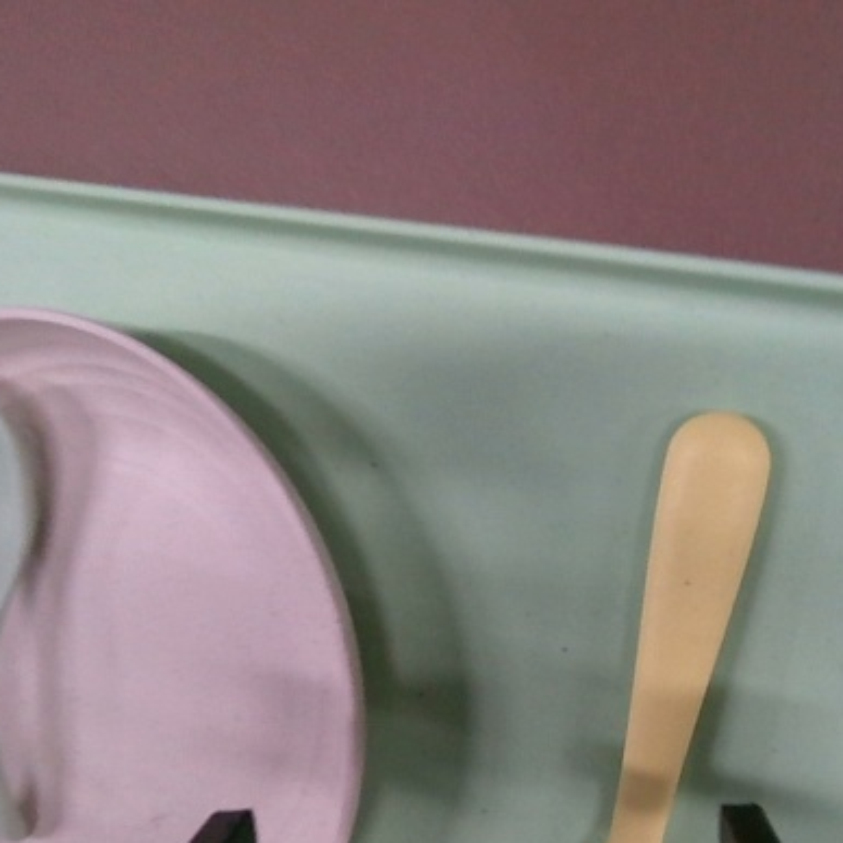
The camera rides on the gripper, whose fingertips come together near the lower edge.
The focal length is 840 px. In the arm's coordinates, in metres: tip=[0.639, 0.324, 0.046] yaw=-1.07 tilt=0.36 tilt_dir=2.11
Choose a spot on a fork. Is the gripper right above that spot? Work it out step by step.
Fork: pixel (672, 720)
Where the gripper would land: (568, 743)
Offset right in the image ~ 0.027 m
Offset up in the image ~ 0.012 m
Image right, in the arm's axes = (cos(yaw), sin(yaw)) = (cos(-1.07), sin(-1.07)) = (0.480, -0.877)
Image up, in the arm's axes = (-sin(yaw), cos(yaw)) = (0.877, 0.480)
Move = offset right * image right + offset up * image up = 0.027 * (0.480, -0.877) + 0.012 * (0.877, 0.480) = (0.023, -0.018) m
New position = tip + move = (0.639, 0.324) + (0.023, -0.018) = (0.662, 0.306) m
Distance to move = sqrt(0.023**2 + (-0.018)**2) = 0.029 m
Lined up (within 0.02 m)? 0.029 >= 0.02, so no
